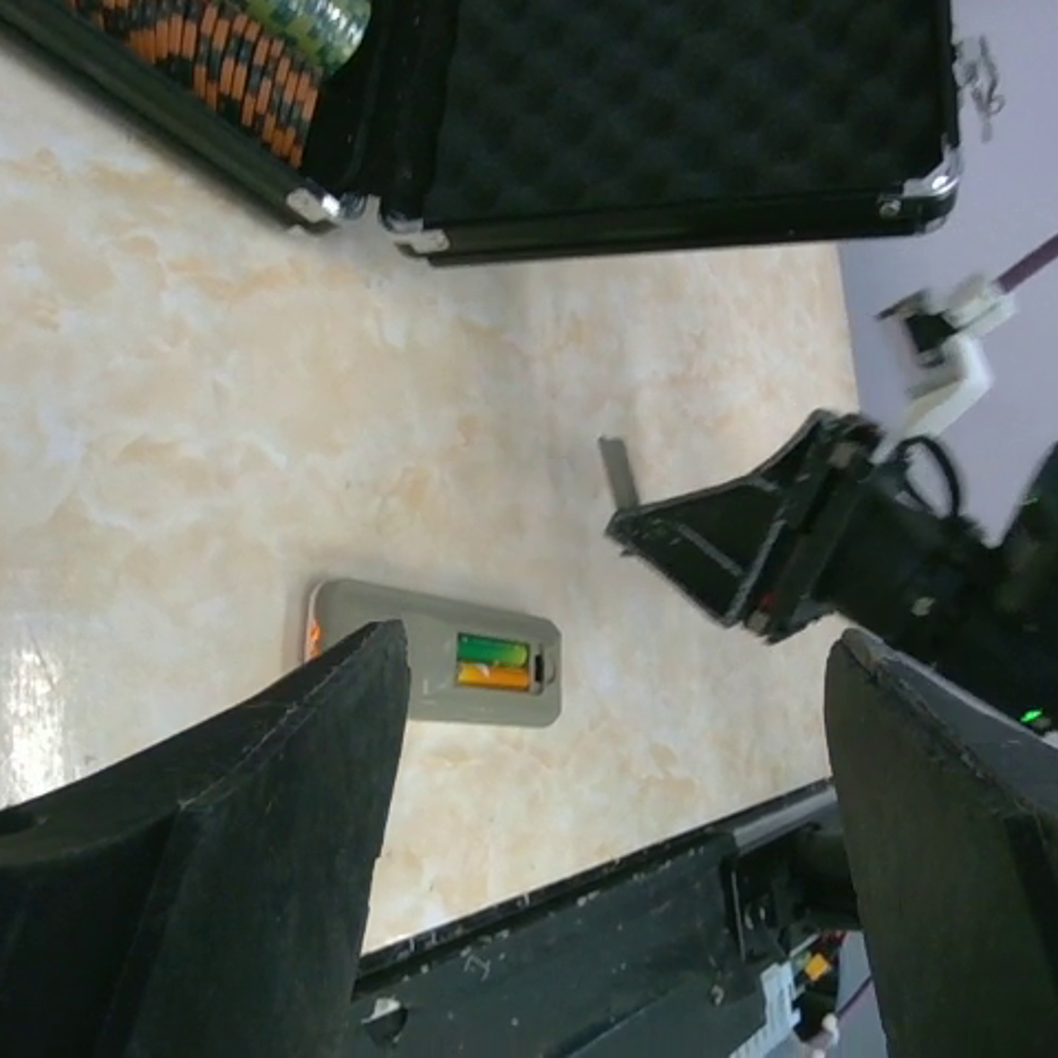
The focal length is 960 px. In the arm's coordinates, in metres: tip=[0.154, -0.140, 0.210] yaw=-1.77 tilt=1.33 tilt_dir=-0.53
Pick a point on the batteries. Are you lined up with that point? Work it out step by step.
Batteries: at (492, 662)
Where the gripper would land if lowered vertically: (21, 722)
Gap right in the picture ≈ 0.169 m
Gap up in the picture ≈ 0.037 m
Picture right, in the arm's axes = (cos(yaw), sin(yaw)) = (cos(-1.77), sin(-1.77)) = (-0.198, -0.980)
Picture up, in the arm's axes = (-sin(yaw), cos(yaw)) = (0.980, -0.198)
Move = gap right × picture right + gap up × picture up = 0.169 × (-0.198, -0.980) + 0.037 × (0.980, -0.198) = (0.003, -0.173) m
Target = tip + move = (0.154, -0.140) + (0.003, -0.173) = (0.157, -0.313) m
Distance to move = √(0.003² + (-0.173)²) = 0.173 m
Lined up (within 0.02 m)? 0.173 ≥ 0.02, so no
